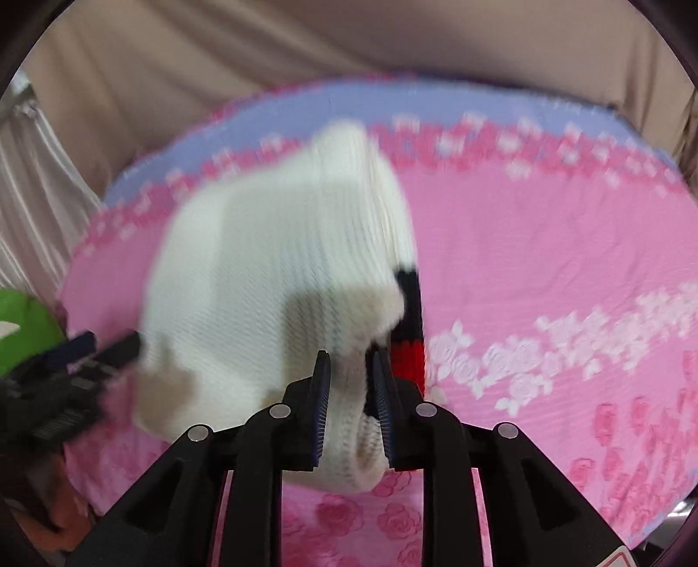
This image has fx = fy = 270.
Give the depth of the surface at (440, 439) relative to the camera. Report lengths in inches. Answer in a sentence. I'd estimate 2.6 inches.
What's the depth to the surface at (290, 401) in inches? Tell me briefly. Roughly 3.6 inches from the viewpoint.
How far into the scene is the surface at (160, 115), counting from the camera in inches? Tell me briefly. Around 16.3 inches.
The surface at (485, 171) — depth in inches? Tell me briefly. About 11.5 inches from the camera.
